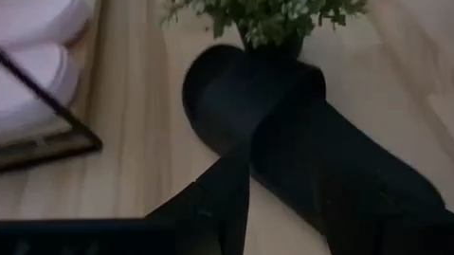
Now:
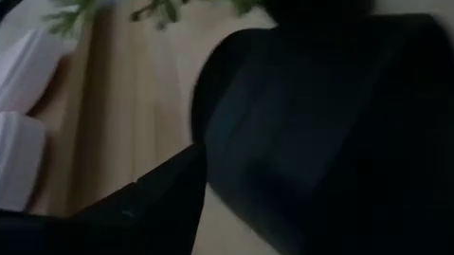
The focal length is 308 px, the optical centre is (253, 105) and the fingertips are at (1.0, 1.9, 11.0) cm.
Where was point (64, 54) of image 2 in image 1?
[89, 18]
